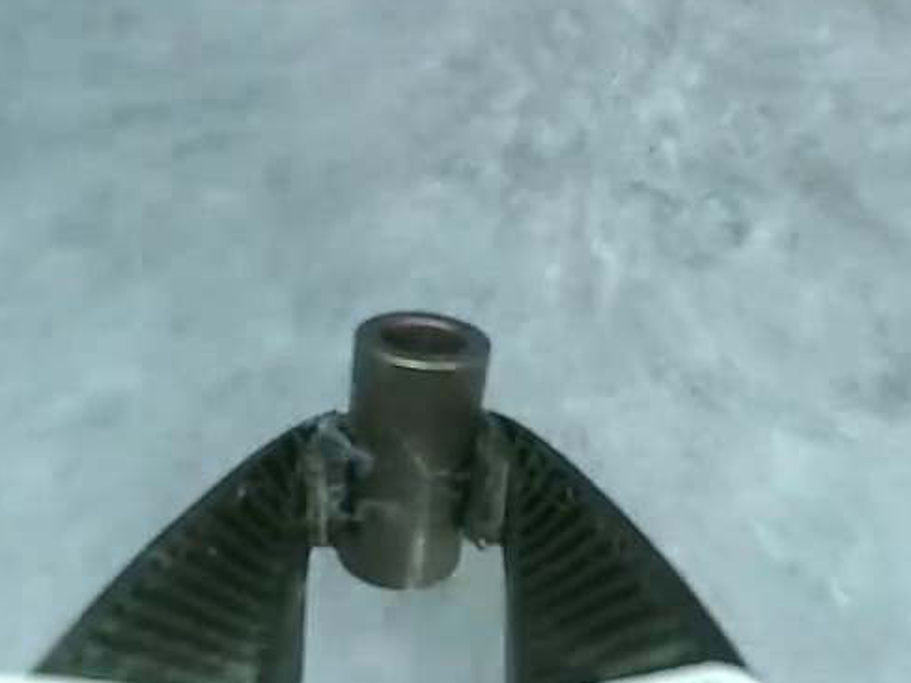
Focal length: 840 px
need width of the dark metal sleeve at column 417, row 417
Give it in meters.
0.015 m
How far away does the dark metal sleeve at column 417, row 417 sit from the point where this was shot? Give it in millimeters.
105 mm
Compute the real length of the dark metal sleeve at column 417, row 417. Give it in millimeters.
36 mm
